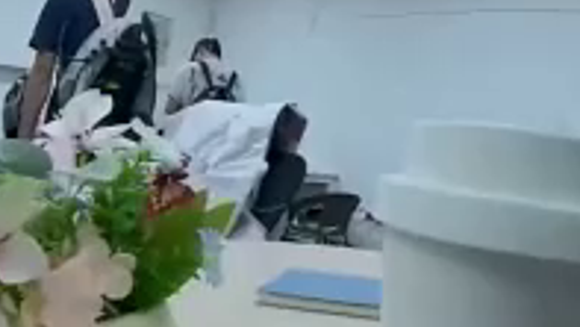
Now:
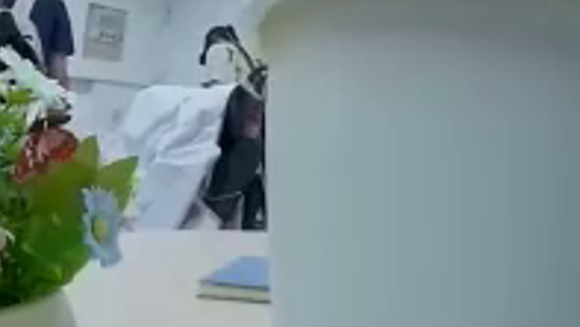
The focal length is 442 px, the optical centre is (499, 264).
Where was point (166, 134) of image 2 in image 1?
[217, 147]
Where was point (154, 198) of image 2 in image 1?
hidden
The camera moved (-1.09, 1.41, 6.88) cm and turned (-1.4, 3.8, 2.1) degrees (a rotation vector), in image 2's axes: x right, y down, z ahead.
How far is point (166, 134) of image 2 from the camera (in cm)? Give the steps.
Match in image 1: (217, 147)
Lens distortion: too large to triangulate
Depth by eye ~ 89.4 cm
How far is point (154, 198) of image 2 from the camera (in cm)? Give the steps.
Match in image 1: hidden, so can't triangulate
Depth by eye ~ 83.0 cm
